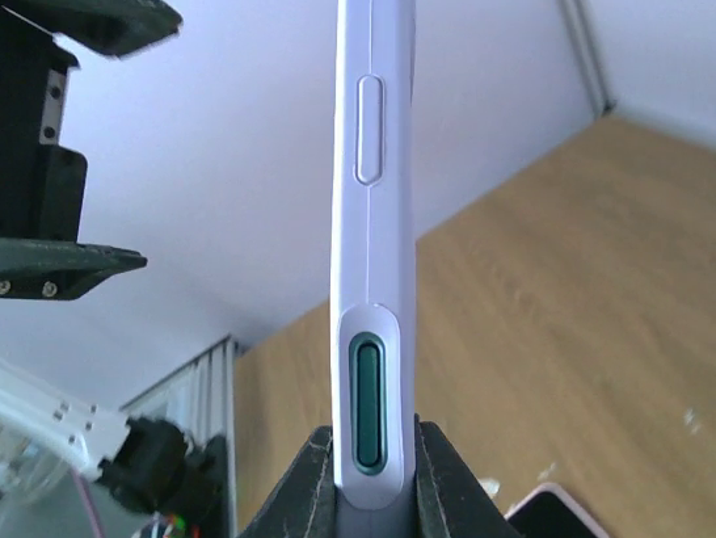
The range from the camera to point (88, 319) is 0.809 m.
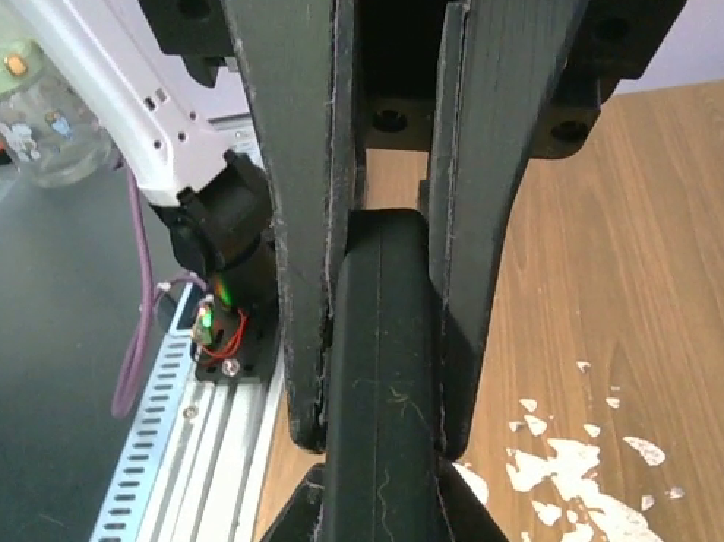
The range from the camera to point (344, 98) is 0.079 m.
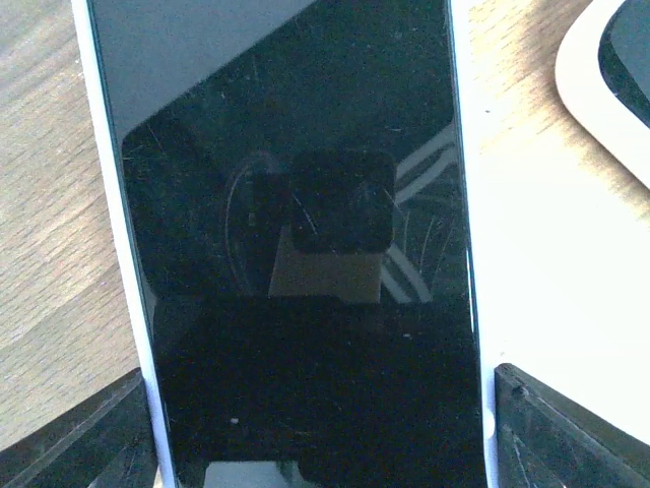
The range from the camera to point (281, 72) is 0.074 m.
